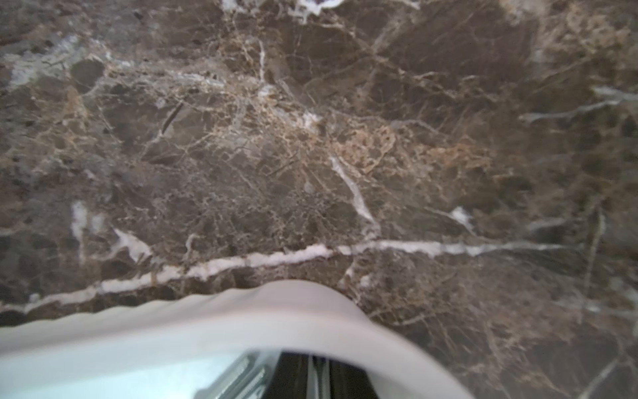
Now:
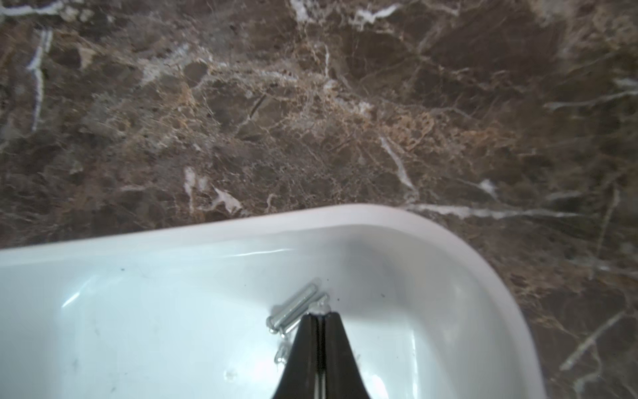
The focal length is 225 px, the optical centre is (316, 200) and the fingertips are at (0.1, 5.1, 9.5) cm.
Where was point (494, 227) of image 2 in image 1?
[470, 265]
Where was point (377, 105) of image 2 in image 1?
[326, 117]
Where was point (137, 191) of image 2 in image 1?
[2, 236]
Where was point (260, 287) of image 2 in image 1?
[178, 367]
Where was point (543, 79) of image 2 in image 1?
[517, 87]
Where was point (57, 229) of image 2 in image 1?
out of view
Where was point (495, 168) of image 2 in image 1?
[468, 193]
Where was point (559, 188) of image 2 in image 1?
[540, 215]
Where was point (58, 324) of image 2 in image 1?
out of view
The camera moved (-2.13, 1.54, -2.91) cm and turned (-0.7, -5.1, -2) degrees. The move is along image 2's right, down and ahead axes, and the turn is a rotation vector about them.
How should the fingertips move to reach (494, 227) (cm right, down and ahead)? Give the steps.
Same point in image 1: (470, 265)
Lens distortion: small
With the camera's turn undone = (470, 265) rotated by (0.7, 5.1, 2) degrees = (498, 272)
Parallax in y = 272 - 227 = 45 px
Pixels from centre = 272 - 200 = 72 px
Depth = (focal length * move down - pixels from centre * move ahead) / parallax = (225 * 1.54 - 72 * (-2.91)) / 45 = (346.5 - (-209.52)) / 45 = 556.02 / 45 = 12.4 cm
Right of the camera = (x - centre x) * depth / focal length = (494 - 316) * 12.4 / 225 = 9.8 cm
Down from the camera = (y - centre y) * depth / focal length = (227 - 200) * 12.4 / 225 = 1.5 cm
Offset = (right, down, depth) - fingertips = (9.8, 1.5, 12.4) - (0.1, 5.1, 9.5) = (9.7, -3.6, 2.9) cm
Between the fingers? no
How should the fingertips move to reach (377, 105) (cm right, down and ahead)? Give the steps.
Same point in image 1: (326, 117)
Lens distortion: small
With the camera's turn undone = (326, 117) rotated by (0.7, 5.1, 2) degrees = (349, 114)
Parallax in x = 349 - 377 = -28 px
Pixels from centre = 349 - 316 = 33 px
Depth = (focal length * move right - pixels from centre * move ahead) / parallax = (225 * (-2.13) - 33 * (-2.91)) / (-28) = (-479.25 - (-96.03)) / (-28) = -383.22 / (-28) = 13.7 cm
Right of the camera: about 3.8 cm
Down from the camera: about -5.4 cm
Offset = (right, down, depth) - fingertips = (3.8, -5.4, 13.7) - (0.1, 5.1, 9.5) = (3.7, -10.5, 4.2) cm
Between the fingers? no
